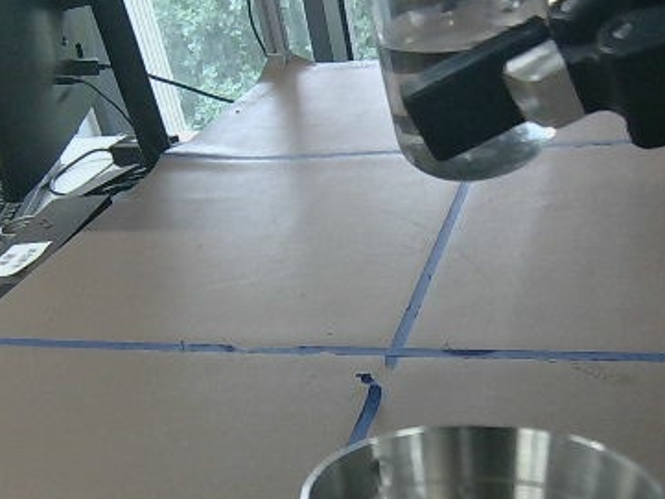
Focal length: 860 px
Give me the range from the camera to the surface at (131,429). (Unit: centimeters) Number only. 60.2
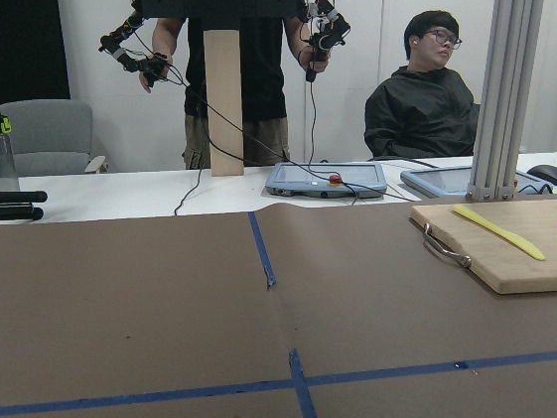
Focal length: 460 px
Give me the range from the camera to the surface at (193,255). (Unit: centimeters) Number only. 58.6
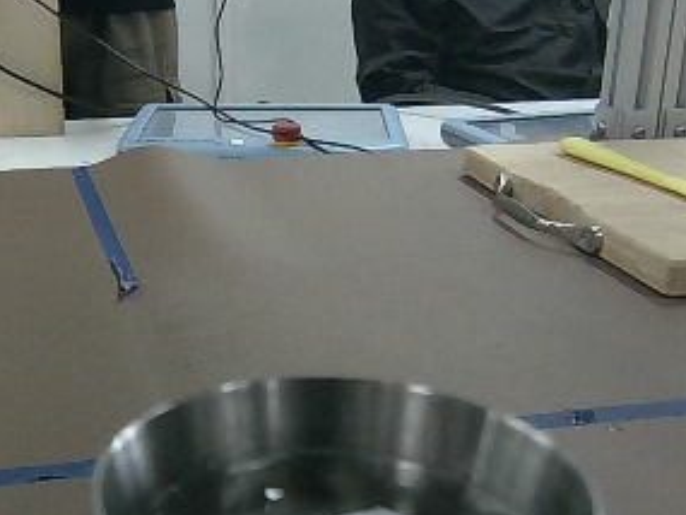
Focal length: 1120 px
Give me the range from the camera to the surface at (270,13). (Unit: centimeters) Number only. 268.3
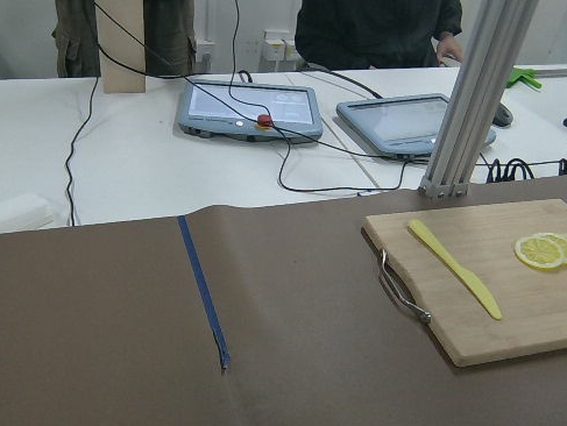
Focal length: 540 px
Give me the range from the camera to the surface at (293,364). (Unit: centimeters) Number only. 54.5
